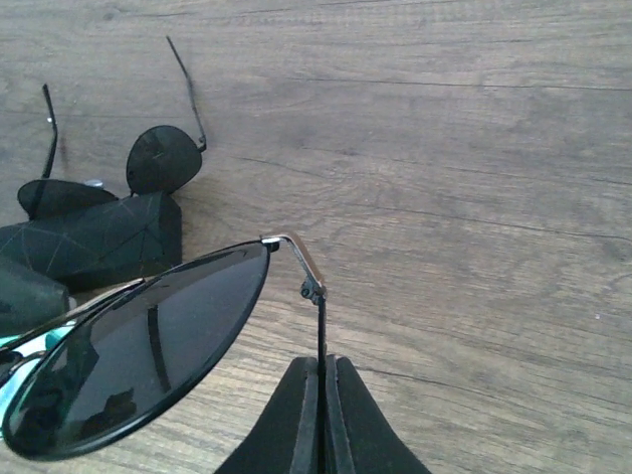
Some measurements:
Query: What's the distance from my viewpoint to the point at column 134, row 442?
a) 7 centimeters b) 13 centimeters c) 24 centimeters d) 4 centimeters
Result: c) 24 centimeters
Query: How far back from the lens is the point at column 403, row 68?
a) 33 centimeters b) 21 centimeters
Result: a) 33 centimeters
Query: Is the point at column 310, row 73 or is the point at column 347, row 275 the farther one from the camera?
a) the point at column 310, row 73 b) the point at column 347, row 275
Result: a) the point at column 310, row 73
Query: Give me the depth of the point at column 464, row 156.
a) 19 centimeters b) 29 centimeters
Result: b) 29 centimeters
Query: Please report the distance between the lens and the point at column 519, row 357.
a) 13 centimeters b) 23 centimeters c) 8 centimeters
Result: b) 23 centimeters
